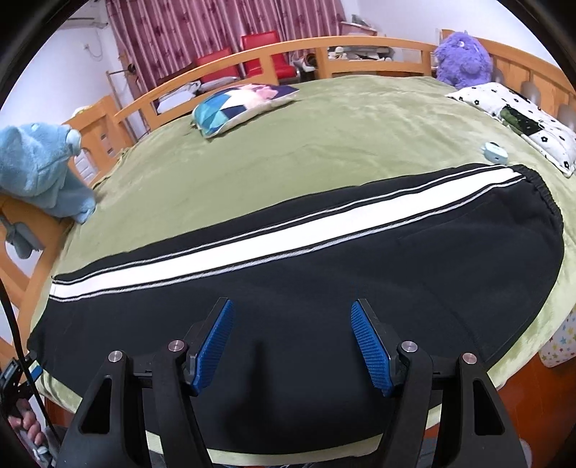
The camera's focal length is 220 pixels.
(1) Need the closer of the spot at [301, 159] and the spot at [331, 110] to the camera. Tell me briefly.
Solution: The spot at [301, 159] is closest.
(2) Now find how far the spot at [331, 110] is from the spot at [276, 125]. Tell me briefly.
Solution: They're about 6.7 inches apart.
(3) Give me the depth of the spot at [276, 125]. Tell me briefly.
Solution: Maybe 21.0 inches.
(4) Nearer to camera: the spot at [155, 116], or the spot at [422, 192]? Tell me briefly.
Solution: The spot at [422, 192], by the look of it.
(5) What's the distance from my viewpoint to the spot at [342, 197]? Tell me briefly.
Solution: About 9.8 inches.
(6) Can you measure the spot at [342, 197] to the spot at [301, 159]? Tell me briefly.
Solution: I'd say 6.7 inches.
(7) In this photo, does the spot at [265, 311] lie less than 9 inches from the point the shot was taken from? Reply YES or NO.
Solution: YES.
